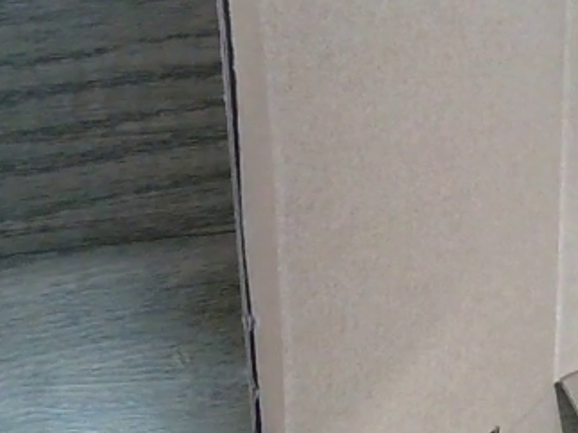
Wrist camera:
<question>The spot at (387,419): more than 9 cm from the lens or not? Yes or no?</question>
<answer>yes</answer>
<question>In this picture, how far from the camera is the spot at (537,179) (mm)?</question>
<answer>approximately 194 mm</answer>
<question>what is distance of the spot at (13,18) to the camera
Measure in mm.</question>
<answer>approximately 182 mm</answer>
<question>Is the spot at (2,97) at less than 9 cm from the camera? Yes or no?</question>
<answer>no</answer>
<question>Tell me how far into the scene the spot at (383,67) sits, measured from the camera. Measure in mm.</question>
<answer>approximately 135 mm</answer>
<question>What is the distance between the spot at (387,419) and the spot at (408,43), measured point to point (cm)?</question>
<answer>approximately 8 cm</answer>
